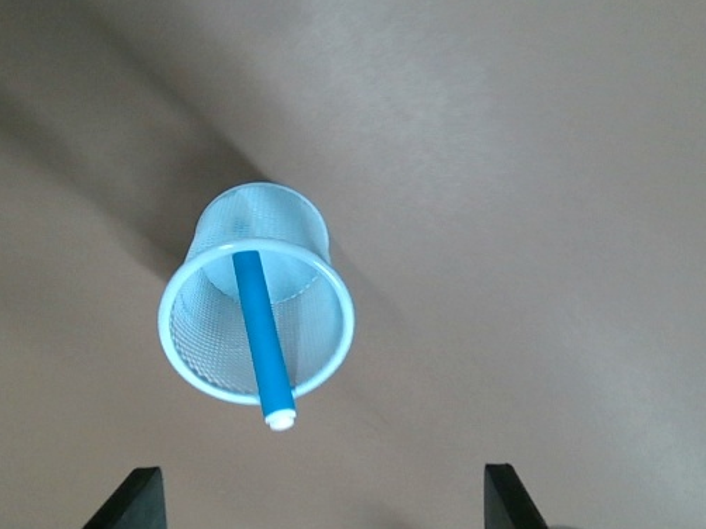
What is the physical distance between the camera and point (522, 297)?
0.38 meters

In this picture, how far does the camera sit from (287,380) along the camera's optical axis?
26.0cm

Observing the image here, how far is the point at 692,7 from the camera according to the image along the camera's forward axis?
30.8 centimetres

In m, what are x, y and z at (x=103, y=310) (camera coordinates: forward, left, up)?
(0.335, 0.154, -0.028)

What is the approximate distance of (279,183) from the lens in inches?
12.47

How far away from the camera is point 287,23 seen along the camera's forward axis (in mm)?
281

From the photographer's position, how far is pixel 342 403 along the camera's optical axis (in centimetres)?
39.6

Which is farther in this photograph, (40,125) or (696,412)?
(696,412)

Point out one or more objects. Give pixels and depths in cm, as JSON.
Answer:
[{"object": "blue cup", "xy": [315, 341], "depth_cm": 28.6}, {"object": "blue marker", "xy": [262, 341], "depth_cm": 26.4}]

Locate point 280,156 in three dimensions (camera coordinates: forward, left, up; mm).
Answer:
(310, 41, 61)

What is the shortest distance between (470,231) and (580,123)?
92mm

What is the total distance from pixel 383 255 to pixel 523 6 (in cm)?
16.2

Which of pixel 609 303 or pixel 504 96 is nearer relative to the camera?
pixel 504 96

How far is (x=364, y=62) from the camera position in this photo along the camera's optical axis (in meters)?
0.29

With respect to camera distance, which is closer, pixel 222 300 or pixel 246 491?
pixel 222 300

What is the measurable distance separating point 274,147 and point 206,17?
0.07m

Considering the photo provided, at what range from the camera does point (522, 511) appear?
11.9cm

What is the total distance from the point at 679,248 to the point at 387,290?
0.21 metres
